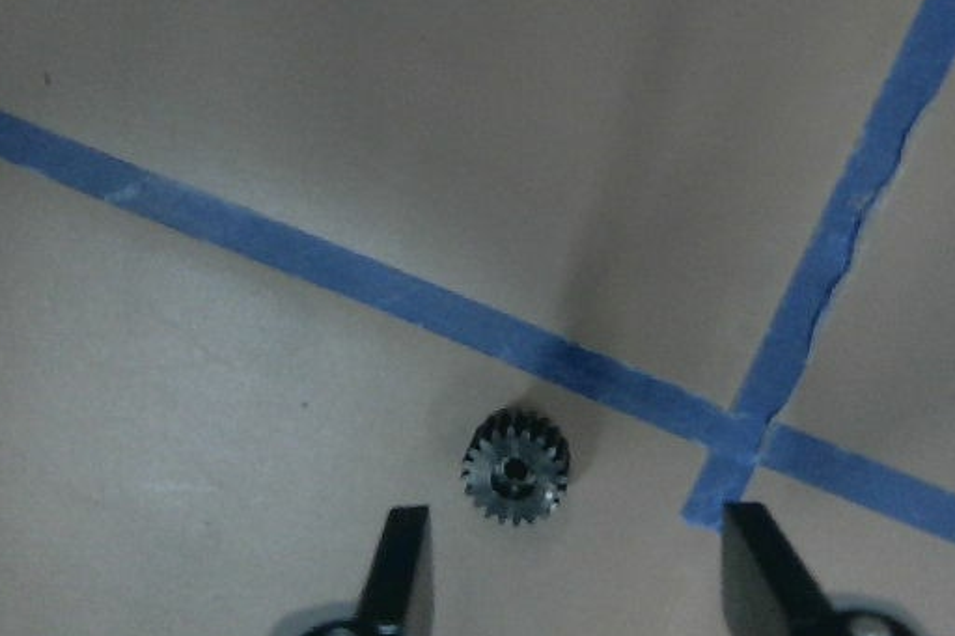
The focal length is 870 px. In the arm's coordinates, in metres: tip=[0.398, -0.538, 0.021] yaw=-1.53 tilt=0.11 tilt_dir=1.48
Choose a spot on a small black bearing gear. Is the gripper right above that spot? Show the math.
Small black bearing gear: pixel (512, 469)
Going straight down, the gripper lands at: (580, 496)
Offset right in the image ~ -0.014 m
Offset up in the image ~ 0.009 m
Image right, in the arm's axes = (cos(yaw), sin(yaw)) = (cos(-1.53), sin(-1.53)) = (0.041, -0.999)
Image up, in the arm's axes = (-sin(yaw), cos(yaw)) = (0.999, 0.041)
Move = offset right * image right + offset up * image up = -0.014 * (0.041, -0.999) + 0.009 * (0.999, 0.041) = (0.008, 0.014) m
Target = tip + move = (0.398, -0.538) + (0.008, 0.014) = (0.406, -0.524) m
Distance to move = sqrt(0.008**2 + 0.014**2) = 0.016 m
Lined up (within 0.02 m)? 0.016 < 0.02, so yes
